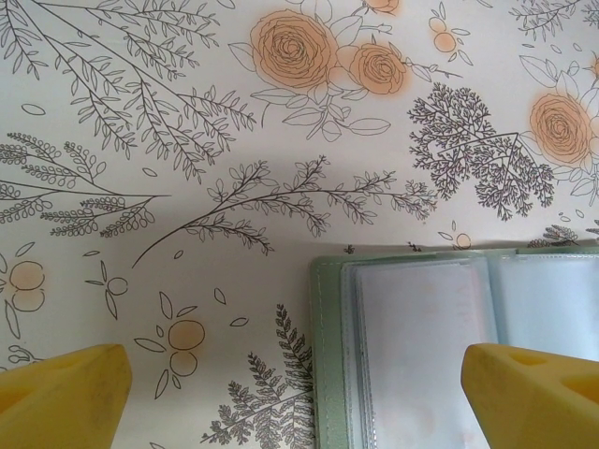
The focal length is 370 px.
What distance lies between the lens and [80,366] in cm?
7.2

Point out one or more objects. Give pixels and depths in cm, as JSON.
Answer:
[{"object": "card holder", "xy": [421, 355], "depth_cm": 14.4}]

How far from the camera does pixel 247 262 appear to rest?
14.3 centimetres

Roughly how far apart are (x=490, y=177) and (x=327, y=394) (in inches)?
4.98

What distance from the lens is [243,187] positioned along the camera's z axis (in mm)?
148

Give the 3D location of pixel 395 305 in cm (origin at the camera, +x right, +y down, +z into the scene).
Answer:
(3.7, 3.2, 14.5)

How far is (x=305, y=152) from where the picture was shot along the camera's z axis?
157 mm

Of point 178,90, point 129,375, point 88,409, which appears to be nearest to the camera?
point 88,409

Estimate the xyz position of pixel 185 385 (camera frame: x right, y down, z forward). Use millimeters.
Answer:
(-42, 58, 131)

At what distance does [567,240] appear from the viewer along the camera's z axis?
181 millimetres

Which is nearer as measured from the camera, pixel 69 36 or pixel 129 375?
pixel 129 375

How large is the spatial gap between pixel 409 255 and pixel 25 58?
17.0 centimetres

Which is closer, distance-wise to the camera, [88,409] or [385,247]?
[88,409]

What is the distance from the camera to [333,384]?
13.9 centimetres

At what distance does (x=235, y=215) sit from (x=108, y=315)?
0.058 metres

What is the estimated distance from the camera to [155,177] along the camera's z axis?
0.462 ft

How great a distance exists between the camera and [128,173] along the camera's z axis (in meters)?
0.139

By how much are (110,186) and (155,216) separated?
20 mm
